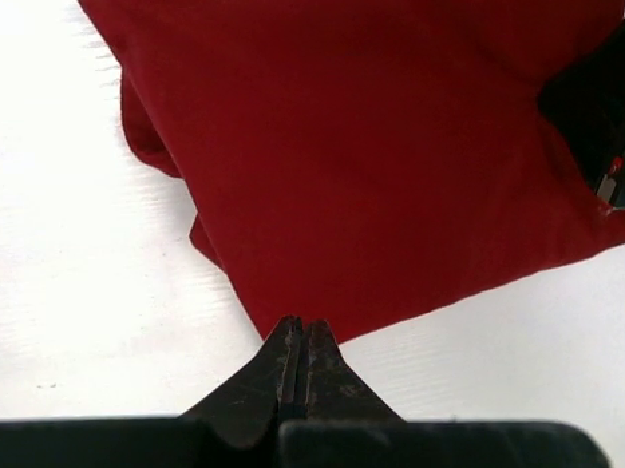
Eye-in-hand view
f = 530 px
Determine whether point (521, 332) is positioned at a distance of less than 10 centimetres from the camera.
No.
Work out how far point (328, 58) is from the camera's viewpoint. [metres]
0.243 metres or so.
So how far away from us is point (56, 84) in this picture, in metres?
Estimated at 0.254 metres.
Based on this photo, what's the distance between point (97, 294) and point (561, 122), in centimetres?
I get 25.0 centimetres.
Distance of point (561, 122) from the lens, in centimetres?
I'd say 23.7 centimetres.
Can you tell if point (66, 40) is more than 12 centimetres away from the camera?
Yes.
